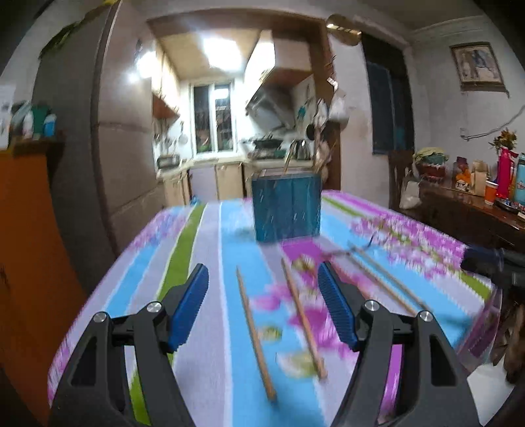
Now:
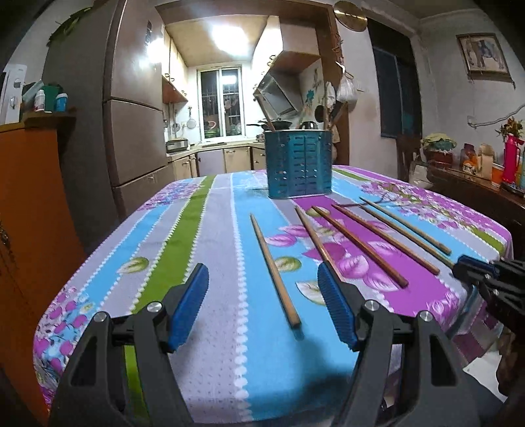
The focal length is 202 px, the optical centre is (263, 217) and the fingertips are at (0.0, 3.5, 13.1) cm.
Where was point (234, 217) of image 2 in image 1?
[220, 270]
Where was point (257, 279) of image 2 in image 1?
[240, 350]
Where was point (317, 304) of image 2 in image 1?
[293, 378]
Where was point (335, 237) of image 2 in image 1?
[318, 300]
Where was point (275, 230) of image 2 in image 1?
[260, 289]
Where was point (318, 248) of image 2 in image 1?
[300, 317]
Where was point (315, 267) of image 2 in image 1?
[294, 338]
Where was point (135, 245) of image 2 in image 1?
[126, 299]
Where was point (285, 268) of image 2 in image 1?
[267, 340]
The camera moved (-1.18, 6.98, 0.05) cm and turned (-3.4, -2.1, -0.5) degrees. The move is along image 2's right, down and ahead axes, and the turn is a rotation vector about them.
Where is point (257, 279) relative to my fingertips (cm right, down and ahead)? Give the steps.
Match in image 1: (240, 350)
Lens distortion: too large to triangulate
Estimated depth ≈ 18.6 cm
Right of the camera ≈ -0.6 cm
Down from the camera ≈ 5.9 cm
Offset = (right, down, depth) - fingertips = (-0.6, 5.9, 18.6) - (0.0, 3.5, 13.1) = (-0.6, 2.4, 5.5) cm
Between the fingers? no
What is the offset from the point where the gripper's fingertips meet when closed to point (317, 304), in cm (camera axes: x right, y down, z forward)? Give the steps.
Match in image 1: (293, 378)
Lens distortion: too large to triangulate
Estimated depth ≈ 14.8 cm
Right of the camera ≈ 4.4 cm
Down from the camera ≈ 7.0 cm
Offset = (right, down, depth) - fingertips = (4.4, 7.0, 14.8) - (0.0, 3.5, 13.1) = (4.4, 3.5, 1.7) cm
Between the fingers? no
